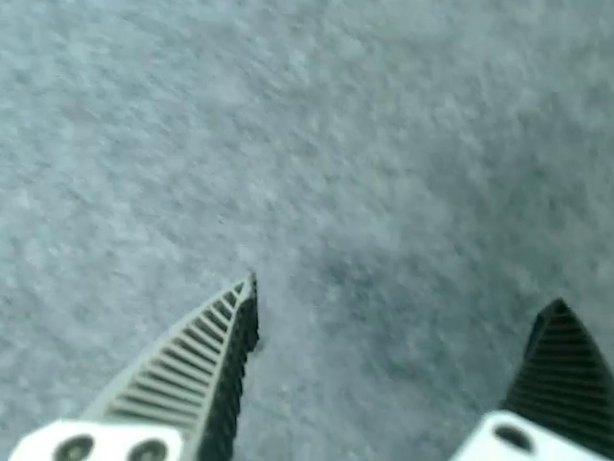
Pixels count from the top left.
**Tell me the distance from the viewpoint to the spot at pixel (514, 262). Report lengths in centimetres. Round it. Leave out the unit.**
15

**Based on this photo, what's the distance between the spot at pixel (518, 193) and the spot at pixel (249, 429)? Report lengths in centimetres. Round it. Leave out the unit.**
13

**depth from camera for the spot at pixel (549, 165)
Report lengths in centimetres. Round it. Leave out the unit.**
15

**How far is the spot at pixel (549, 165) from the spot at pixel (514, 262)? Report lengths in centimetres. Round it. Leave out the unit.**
3

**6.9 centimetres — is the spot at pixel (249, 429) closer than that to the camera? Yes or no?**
No

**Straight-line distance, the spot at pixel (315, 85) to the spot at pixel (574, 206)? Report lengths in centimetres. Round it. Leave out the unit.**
10

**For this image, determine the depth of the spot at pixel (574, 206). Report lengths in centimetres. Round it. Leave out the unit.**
15

